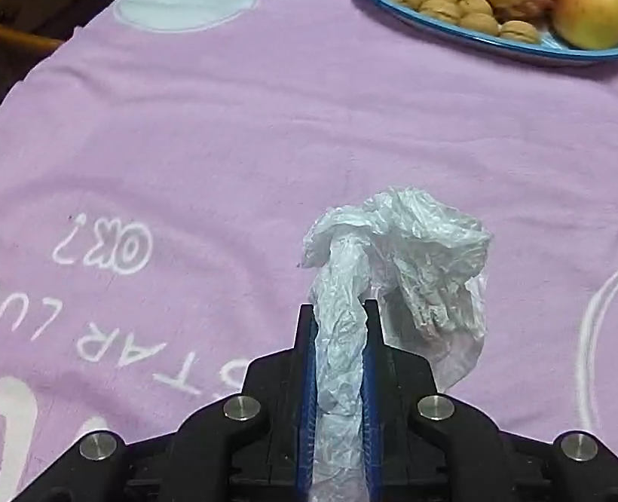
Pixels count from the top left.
What's the range from the camera to point (527, 155), in centimetres?
25.8 centimeters

camera to point (575, 399) distance pls
Answer in centimetres.
16.6 centimeters

Which one is farther, camera-wise: point (499, 99) or point (255, 187)?
point (499, 99)

Of the two, point (95, 260) and point (13, 447), which one is farther back?
point (95, 260)

How far from the camera would you say point (487, 196) is, in centimetres?
23.9 centimeters

I want to know how far point (13, 447) is from point (575, 399). Answer in centimetres.
23.9 centimeters

